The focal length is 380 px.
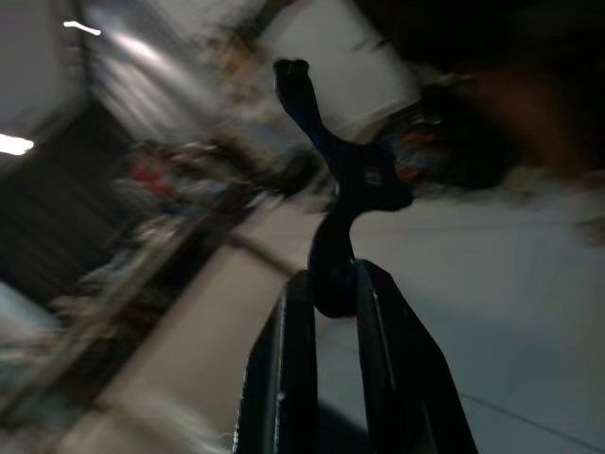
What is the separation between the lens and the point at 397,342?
73 millimetres

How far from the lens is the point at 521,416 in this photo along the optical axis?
843 mm

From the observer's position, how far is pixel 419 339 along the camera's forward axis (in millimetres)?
76
